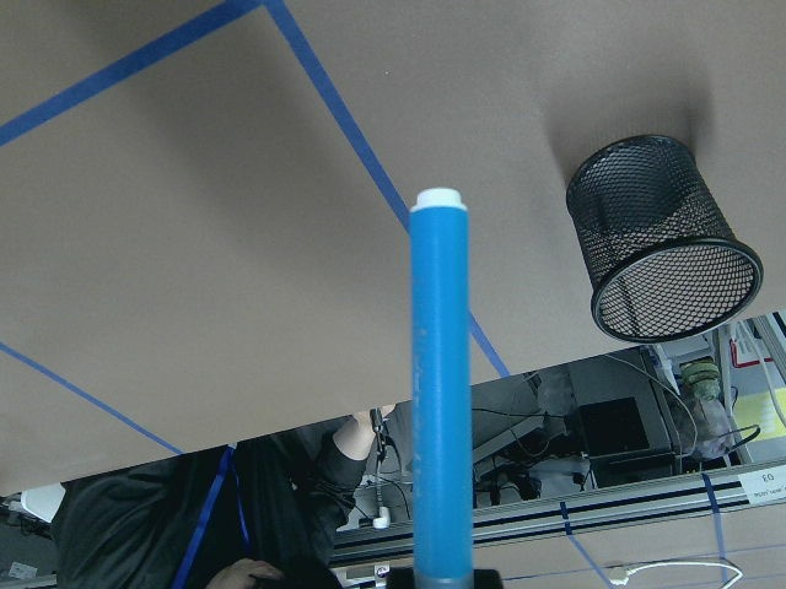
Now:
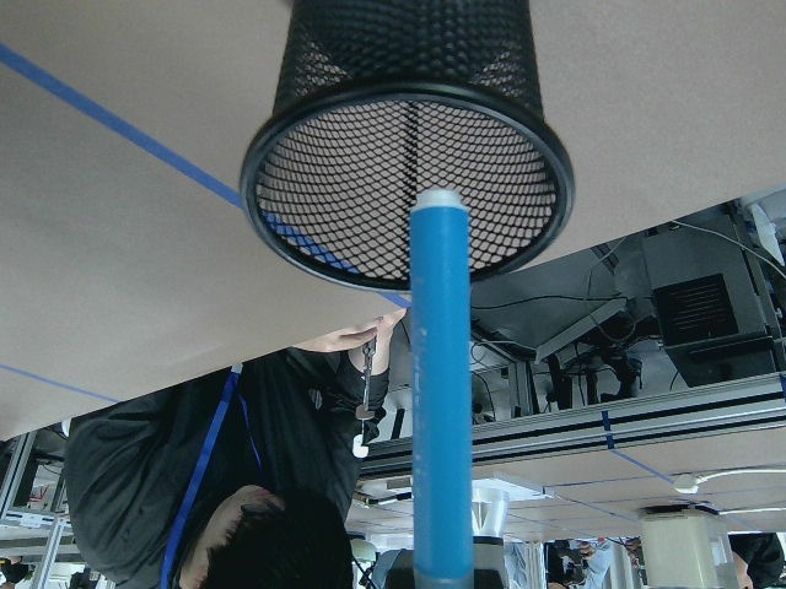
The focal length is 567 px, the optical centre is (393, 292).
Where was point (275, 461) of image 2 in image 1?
[263, 539]
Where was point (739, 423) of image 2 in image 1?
[672, 513]
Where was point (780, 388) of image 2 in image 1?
[703, 484]
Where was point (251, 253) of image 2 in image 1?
hidden
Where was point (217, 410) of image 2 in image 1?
[213, 484]
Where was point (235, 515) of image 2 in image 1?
[242, 584]
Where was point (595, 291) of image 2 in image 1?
[517, 408]
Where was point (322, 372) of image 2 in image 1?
[301, 459]
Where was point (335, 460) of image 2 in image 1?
[313, 543]
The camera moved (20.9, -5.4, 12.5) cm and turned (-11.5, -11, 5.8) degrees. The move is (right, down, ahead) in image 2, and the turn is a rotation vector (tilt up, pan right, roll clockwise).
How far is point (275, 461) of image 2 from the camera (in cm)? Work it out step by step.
Match in image 1: (263, 539)
Lens distortion: small
Without the rotation = (263, 539) rotated by (11.5, 11, -5.8) degrees = (397, 415)
Parallax in x = 397 - 275 = 122 px
Pixels from centre = 397 - 393 = 4 px
Depth = (focal length * move right - pixels from centre * move ahead) / parallax = (567 * 20.9 - 4 * 12.5) / 122 = (11850.3 - 50) / 122 = 11800.3 / 122 = 96.7 cm
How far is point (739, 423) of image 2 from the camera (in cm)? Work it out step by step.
Match in image 1: (672, 513)
Lens distortion: small
Without the rotation = (672, 513) rotated by (11.5, 11, -5.8) degrees = (820, 372)
Parallax in x = 820 - 739 = 81 px
Pixels from centre = 820 - 393 = 427 px
Depth = (focal length * move right - pixels from centre * move ahead) / parallax = (567 * 20.9 - 427 * 12.5) / 81 = (11850.3 - 5337.5) / 81 = 6512.8 / 81 = 80.4 cm
